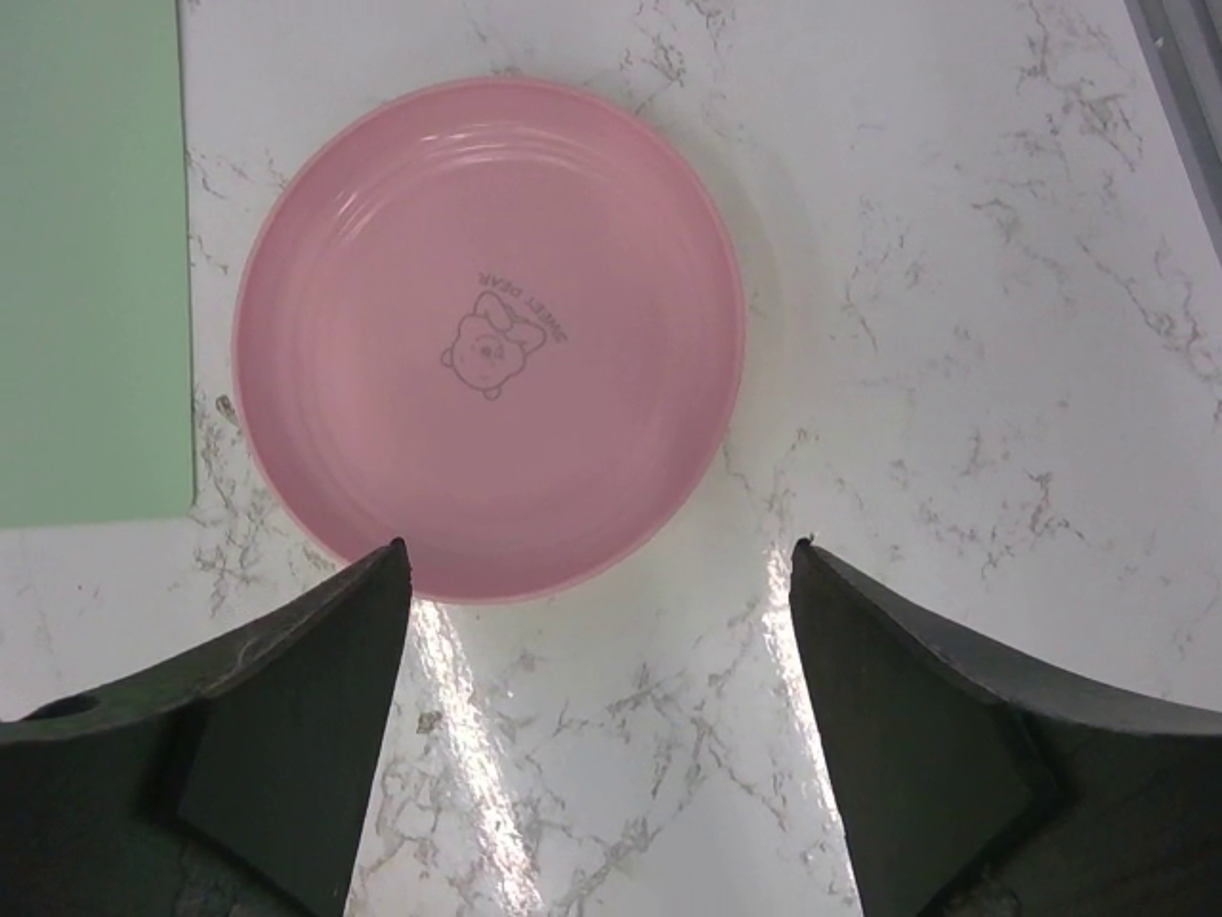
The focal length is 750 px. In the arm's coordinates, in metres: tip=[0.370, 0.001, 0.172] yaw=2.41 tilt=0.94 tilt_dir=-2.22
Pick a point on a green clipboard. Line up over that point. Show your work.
Green clipboard: at (96, 276)
Spot straight below the gripper: (640, 541)
Gap right in the picture ~ -0.247 m
Gap up in the picture ~ 0.118 m
Picture right, in the arm's axes = (cos(yaw), sin(yaw)) = (cos(2.41), sin(2.41)) = (-0.744, 0.668)
Picture up, in the arm's axes = (-sin(yaw), cos(yaw)) = (-0.668, -0.744)
Move = gap right * picture right + gap up * picture up = -0.247 * (-0.744, 0.668) + 0.118 * (-0.668, -0.744) = (0.105, -0.253) m
Goal = tip + move = (0.370, 0.001) + (0.105, -0.253) = (0.475, -0.252) m
Length of the move = sqrt(0.105**2 + (-0.253)**2) = 0.274 m
Lined up already (within 0.02 m)? 0.274 >= 0.02, so no
